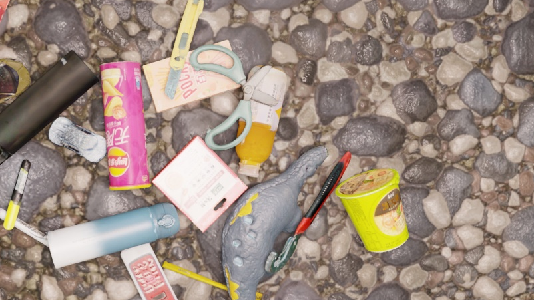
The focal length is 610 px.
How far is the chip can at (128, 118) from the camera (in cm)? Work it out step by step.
Opposite edges: (119, 61), (130, 189)
Real size parallel to the image plane ≈ 21.5 cm
Size in pixels = √((130 − 119)² + (189 − 61)²) = 128 px
Depth = focal length × real size ÷ size in pixels = 610 × 21.5 ÷ 128 = 102.5 cm
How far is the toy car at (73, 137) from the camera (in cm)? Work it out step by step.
Opposite edges: (50, 125), (106, 153)
Real size parallel to the image plane ≈ 10.6 cm
Size in pixels = √((106 − 50)² + (153 − 125)²) = 63 px
Depth = focal length × real size ÷ size in pixels = 610 × 10.6 ÷ 63 = 102.6 cm
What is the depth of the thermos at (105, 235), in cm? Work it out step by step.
Opposite edges: (49, 251), (178, 216)
Real size parallel to the image plane ≈ 22.6 cm
Size in pixels = √((178 − 49)² + (251 − 216)²) = 134 px
Depth = focal length × real size ÷ size in pixels = 610 × 22.6 ÷ 134 = 102.9 cm
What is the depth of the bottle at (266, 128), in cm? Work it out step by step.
Opposite edges: (272, 66), (243, 175)
Real size parallel to the image plane ≈ 19.5 cm
Size in pixels = √((272 − 243)² + (175 − 66)²) = 113 px
Depth = focal length × real size ÷ size in pixels = 610 × 19.5 ÷ 113 = 105.3 cm
